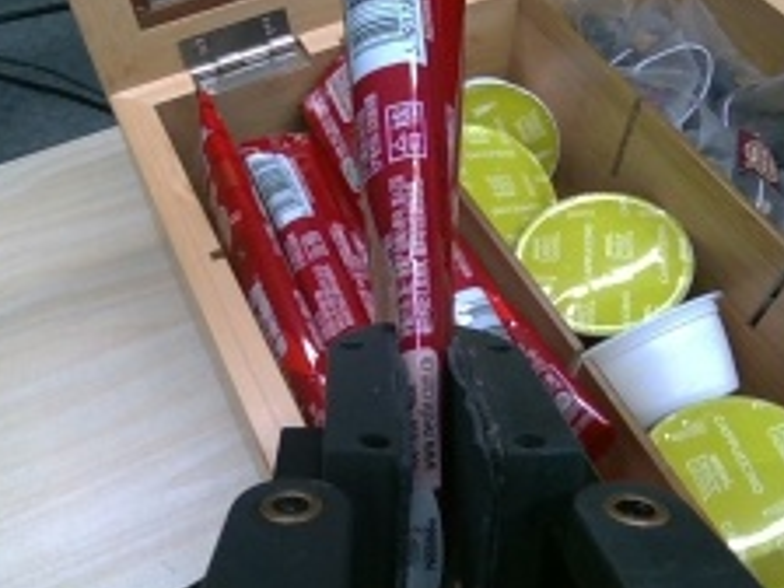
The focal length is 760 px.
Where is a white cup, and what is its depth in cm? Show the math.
Location: (666, 362)
Edge pixels: (648, 319), (681, 404)
Size in pixels = √((681 - 648)² + (404 - 319)²) = 91 px
Physical size ≈ 2.5 cm
Depth = focal length · physical size / size in pixels = 760 · 2.5 / 91 = 20.9 cm
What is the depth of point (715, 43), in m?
0.264
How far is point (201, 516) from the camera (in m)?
0.246
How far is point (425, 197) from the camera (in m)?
0.104
